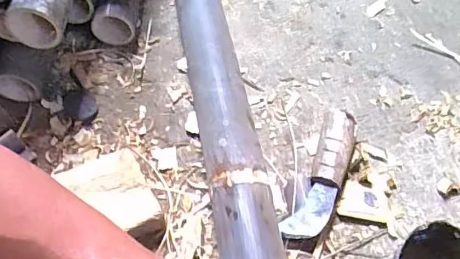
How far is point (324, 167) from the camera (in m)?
0.550
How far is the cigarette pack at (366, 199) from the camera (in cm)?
56.1
